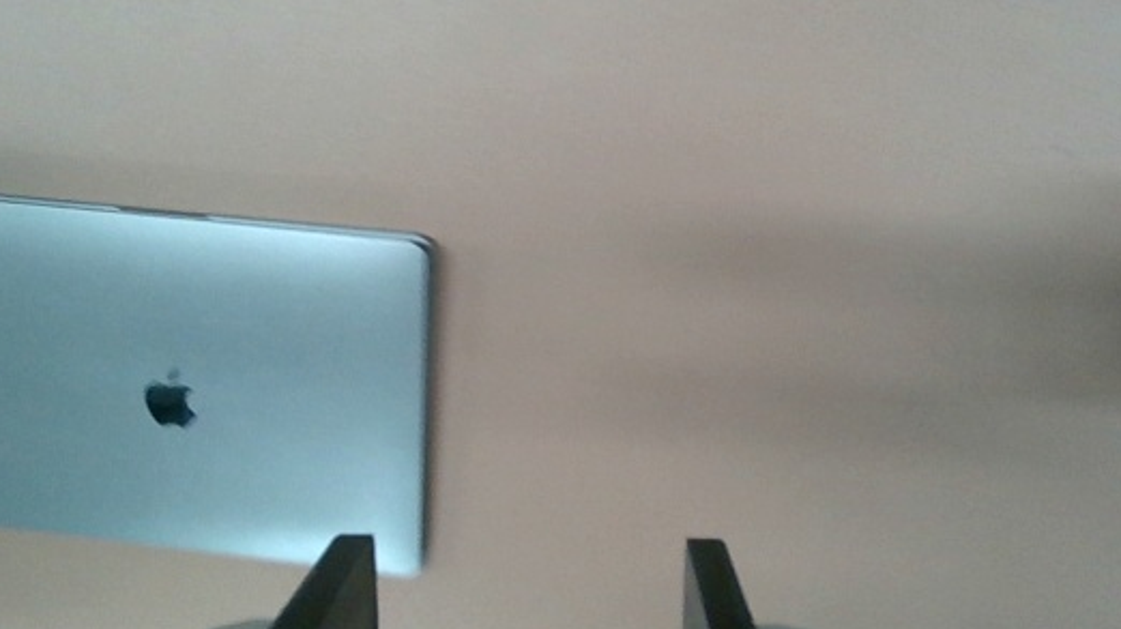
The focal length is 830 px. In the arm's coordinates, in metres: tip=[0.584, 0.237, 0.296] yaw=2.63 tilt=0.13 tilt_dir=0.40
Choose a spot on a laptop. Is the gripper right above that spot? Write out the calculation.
Laptop: at (151, 378)
Spot straight below the gripper: (608, 264)
Offset right in the picture ≈ -0.267 m
Offset up in the picture ≈ -0.068 m
Picture right, in the arm's axes = (cos(yaw), sin(yaw)) = (cos(2.63), sin(2.63)) = (-0.872, 0.490)
Picture up, in the arm's axes = (-sin(yaw), cos(yaw)) = (-0.490, -0.872)
Move = offset right × picture right + offset up × picture up = -0.267 × (-0.872, 0.490) + (-0.068) × (-0.490, -0.872) = (0.266, -0.072) m
Target = tip + move = (0.584, 0.237) + (0.266, -0.072) = (0.850, 0.165) m
Distance to move = √(0.266² + (-0.072)²) = 0.276 m
Lined up (within 0.02 m)? 0.276 ≥ 0.02, so no
